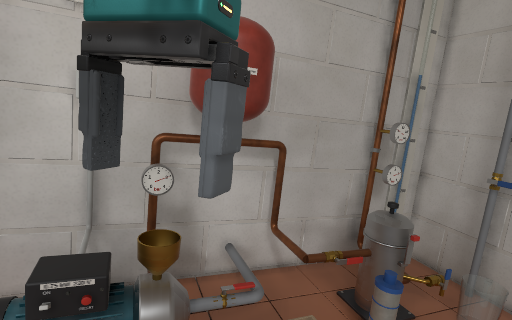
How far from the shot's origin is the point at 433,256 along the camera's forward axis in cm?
133.6

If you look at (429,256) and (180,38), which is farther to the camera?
(429,256)

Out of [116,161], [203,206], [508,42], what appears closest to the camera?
[116,161]

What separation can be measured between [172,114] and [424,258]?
4.141 feet

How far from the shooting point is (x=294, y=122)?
111.0 centimetres

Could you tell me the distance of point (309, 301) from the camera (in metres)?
1.01

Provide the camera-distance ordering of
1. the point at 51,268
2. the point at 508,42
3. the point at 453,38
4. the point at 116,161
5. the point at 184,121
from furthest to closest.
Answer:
1. the point at 453,38
2. the point at 508,42
3. the point at 184,121
4. the point at 51,268
5. the point at 116,161

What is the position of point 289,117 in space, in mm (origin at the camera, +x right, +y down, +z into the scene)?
(122, -155, 1100)

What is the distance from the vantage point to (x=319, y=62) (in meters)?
1.10

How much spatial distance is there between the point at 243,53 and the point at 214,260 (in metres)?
1.01

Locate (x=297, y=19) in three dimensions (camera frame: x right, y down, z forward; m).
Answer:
(0.143, -0.483, 1.038)

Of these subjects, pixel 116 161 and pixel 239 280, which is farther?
pixel 239 280

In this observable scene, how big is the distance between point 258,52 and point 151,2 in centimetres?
61.8

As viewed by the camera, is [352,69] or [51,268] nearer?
[51,268]

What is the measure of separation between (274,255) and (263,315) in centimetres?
29.6

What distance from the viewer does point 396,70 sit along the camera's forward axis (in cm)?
124.5

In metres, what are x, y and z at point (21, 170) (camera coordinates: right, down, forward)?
(-0.634, 0.028, 0.817)

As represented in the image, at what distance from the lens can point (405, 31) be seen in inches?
48.22

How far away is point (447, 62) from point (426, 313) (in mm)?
1019

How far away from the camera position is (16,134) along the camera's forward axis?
0.80 meters

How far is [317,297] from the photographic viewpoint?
3.390 ft

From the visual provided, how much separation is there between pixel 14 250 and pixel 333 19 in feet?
4.09

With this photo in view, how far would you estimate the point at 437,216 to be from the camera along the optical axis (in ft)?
4.35
